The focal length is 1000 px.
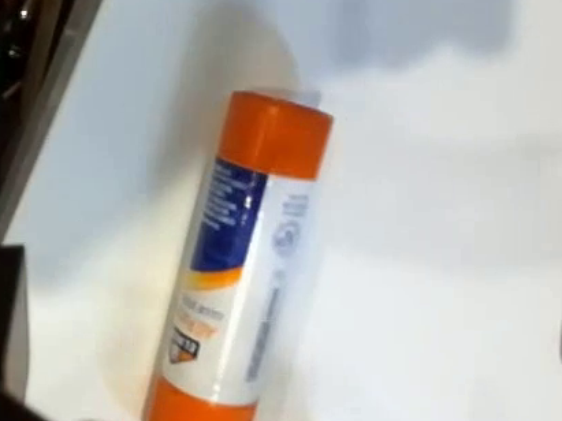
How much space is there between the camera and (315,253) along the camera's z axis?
30.5 cm

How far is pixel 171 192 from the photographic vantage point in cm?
28.9

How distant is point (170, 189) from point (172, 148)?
0.012 metres

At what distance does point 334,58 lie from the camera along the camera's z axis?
0.962 ft

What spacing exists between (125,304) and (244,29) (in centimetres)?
8.7

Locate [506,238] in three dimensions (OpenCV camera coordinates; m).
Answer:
(0.067, 0.008, 0.322)

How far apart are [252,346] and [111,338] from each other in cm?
4.7

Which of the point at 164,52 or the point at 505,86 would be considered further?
the point at 505,86

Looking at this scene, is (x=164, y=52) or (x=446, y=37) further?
(x=446, y=37)

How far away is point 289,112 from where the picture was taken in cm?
26.1

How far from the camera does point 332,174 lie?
0.301 m

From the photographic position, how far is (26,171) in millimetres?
293

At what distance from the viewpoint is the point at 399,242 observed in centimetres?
31.2

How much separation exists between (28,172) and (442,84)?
12.5 cm

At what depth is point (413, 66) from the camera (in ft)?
0.985

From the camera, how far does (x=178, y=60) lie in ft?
0.923

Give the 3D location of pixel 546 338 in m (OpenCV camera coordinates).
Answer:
(0.081, 0.040, 0.334)

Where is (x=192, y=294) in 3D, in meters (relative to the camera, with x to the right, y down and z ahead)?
(-0.024, 0.023, 0.273)

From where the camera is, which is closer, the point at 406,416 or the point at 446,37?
the point at 446,37

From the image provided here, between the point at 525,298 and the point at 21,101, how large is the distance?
0.378 meters

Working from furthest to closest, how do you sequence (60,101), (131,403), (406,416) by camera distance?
(406,416) > (131,403) > (60,101)

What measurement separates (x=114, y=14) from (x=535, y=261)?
15.1 centimetres

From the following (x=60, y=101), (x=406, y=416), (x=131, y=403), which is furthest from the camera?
(x=406, y=416)
